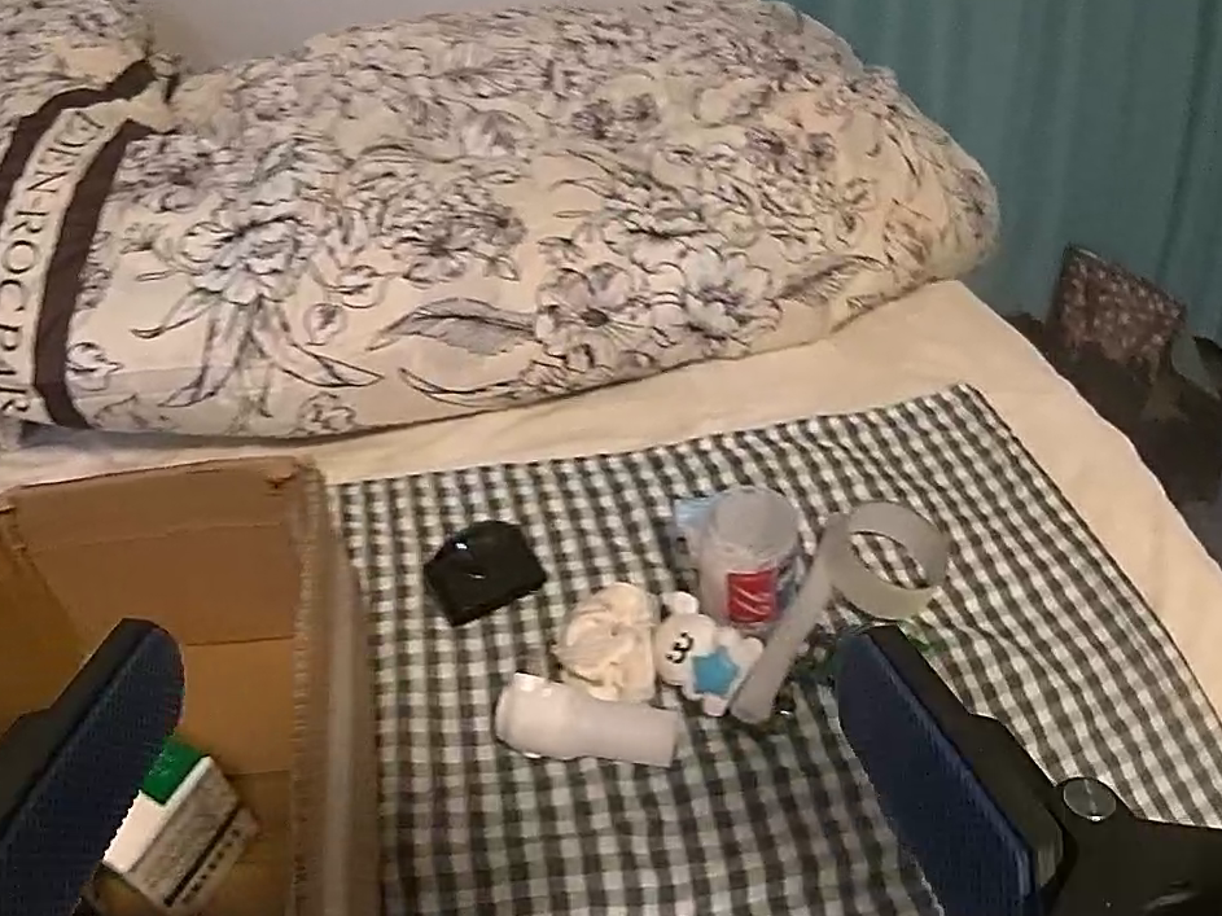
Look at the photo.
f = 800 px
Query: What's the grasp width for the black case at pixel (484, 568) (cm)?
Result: 7.7 cm
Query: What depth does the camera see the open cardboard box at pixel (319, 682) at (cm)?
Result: 31.3 cm
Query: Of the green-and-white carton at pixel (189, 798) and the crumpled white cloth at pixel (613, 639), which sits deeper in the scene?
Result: the crumpled white cloth
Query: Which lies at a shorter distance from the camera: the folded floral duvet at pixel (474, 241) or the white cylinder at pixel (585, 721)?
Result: the white cylinder
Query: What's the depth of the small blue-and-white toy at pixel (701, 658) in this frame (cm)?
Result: 42.5 cm
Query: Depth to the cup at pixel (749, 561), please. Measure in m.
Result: 0.433 m
